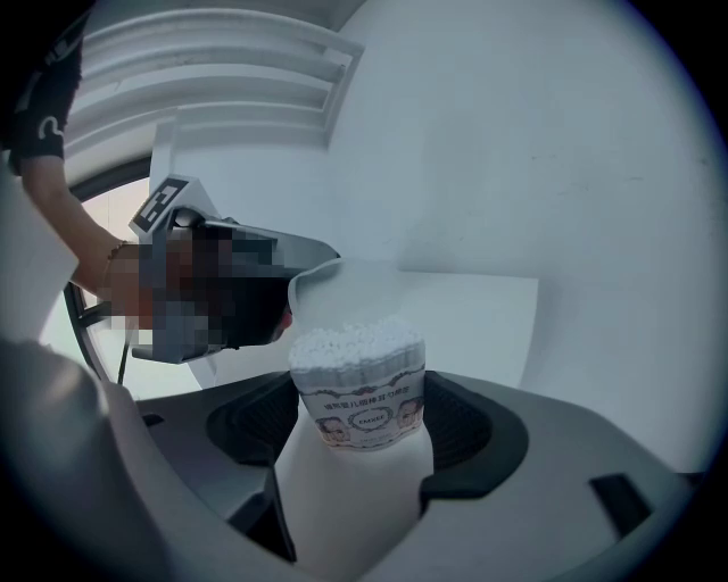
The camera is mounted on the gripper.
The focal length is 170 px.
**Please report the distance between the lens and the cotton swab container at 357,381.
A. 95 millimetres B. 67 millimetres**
B. 67 millimetres

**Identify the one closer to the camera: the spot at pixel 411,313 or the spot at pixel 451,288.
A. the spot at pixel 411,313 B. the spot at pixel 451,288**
A. the spot at pixel 411,313

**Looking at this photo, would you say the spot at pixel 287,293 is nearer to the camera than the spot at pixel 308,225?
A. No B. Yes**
B. Yes

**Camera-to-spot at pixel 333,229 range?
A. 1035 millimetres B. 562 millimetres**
A. 1035 millimetres

